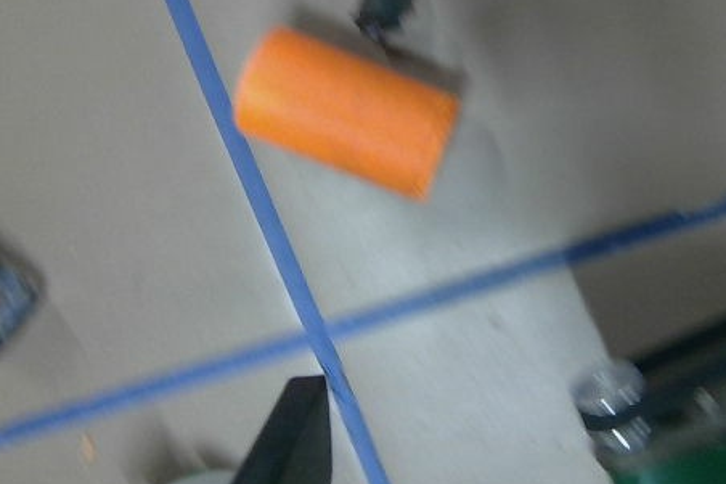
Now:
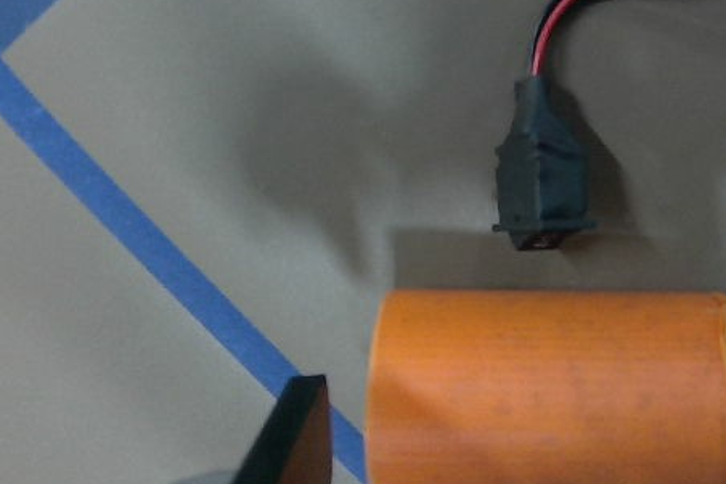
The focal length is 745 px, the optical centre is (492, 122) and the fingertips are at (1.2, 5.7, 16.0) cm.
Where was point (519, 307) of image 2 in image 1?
[347, 59]
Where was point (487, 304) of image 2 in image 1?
[330, 50]
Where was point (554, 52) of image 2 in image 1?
out of view
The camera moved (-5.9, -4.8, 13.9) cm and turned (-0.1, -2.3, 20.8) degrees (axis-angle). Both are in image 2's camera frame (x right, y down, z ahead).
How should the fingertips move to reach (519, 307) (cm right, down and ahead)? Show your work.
In image 1: (347, 59)
Lens distortion: small
With the camera's turn undone = (347, 59) rotated by (0.1, 2.3, -20.8) degrees = (364, 108)
Disparity in y = 108 - 307 = -199 px
Pixels from centre = 108 - 122 = -14 px
Depth = (focal length · move down - pixels from centre · move ahead) / disparity = (745 · (-4.8) - (-14) · 13.9) / (-199) = (-3576 - (-194.6)) / (-199) = -3381.4 / (-199) = 17.0 cm
Right of the camera = (x - centre x) · depth / focal length = (519 - 492) · 17.0 / 745 = 0.6 cm
Down from the camera = (y - centre y) · depth / focal length = (307 - 122) · 17.0 / 745 = 4.2 cm
Offset = (right, down, depth) - fingertips = (0.6, 4.2, 17.0) - (1.2, 5.7, 16.0) = (-0.6, -1.5, 1.0) cm
Would the fingertips close on that exact spot? maybe
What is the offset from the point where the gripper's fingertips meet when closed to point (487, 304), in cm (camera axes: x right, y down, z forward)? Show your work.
In image 1: (330, 50)
Lens distortion: small
With the camera's turn undone = (330, 50) rotated by (0.1, 2.3, -20.8) degrees = (345, 106)
Disparity in y = 106 - 304 = -198 px
Pixels from centre = 106 - 122 = -16 px
Depth = (focal length · move down - pixels from centre · move ahead) / disparity = (745 · (-4.8) - (-16) · 13.9) / (-198) = (-3576 - (-222.4)) / (-198) = -3353.6 / (-198) = 16.9 cm
Right of the camera = (x - centre x) · depth / focal length = (487 - 492) · 16.9 / 745 = -0.1 cm
Down from the camera = (y - centre y) · depth / focal length = (304 - 122) · 16.9 / 745 = 4.1 cm
Offset = (right, down, depth) - fingertips = (-0.1, 4.1, 16.9) - (1.2, 5.7, 16.0) = (-1.3, -1.6, 0.9) cm
Would the fingertips close on that exact spot? maybe
